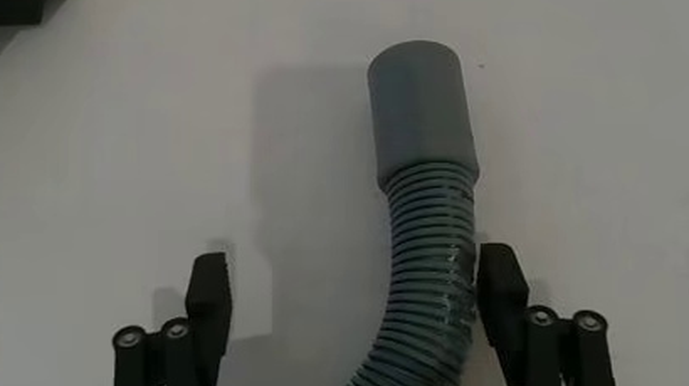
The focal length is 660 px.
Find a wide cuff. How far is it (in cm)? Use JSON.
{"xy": [422, 111], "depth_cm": 17.8}
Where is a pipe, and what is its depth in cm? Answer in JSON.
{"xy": [427, 239], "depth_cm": 16.8}
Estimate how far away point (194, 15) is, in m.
0.237
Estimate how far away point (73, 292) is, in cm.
20.0
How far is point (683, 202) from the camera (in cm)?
19.4
